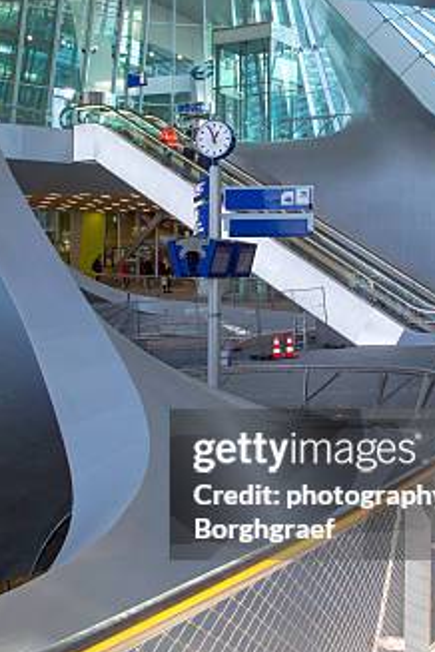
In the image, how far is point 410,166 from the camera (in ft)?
117

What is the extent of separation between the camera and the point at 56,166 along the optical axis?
3575 centimetres

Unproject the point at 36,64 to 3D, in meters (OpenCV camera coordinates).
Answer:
(-6.58, -9.53, 39.98)

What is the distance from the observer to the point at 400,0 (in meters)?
21.9

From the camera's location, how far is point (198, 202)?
1527 centimetres

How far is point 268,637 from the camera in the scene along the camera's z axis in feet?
13.7

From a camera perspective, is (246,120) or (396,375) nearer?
(396,375)

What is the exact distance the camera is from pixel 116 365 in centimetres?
1000

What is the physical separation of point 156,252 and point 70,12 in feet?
60.3

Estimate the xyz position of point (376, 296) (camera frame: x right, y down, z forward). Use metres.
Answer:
(3.60, -0.68, 24.79)

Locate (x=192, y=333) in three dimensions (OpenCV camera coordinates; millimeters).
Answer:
(-552, 173, 24588)

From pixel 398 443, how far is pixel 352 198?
90.8ft

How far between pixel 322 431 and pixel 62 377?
2.62m

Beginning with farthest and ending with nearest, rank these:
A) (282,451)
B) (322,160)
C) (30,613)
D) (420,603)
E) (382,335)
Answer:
(322,160)
(382,335)
(282,451)
(30,613)
(420,603)

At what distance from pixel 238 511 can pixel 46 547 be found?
7778mm

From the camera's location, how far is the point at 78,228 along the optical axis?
56.7m

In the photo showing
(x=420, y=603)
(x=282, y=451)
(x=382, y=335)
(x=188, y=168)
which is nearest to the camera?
(x=420, y=603)

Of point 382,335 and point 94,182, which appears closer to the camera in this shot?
point 382,335

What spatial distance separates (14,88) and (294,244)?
1768 centimetres

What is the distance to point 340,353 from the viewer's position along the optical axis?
829 inches

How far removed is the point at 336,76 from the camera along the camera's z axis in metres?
38.5

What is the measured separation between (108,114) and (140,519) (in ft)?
86.8

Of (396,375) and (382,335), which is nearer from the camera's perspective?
(396,375)
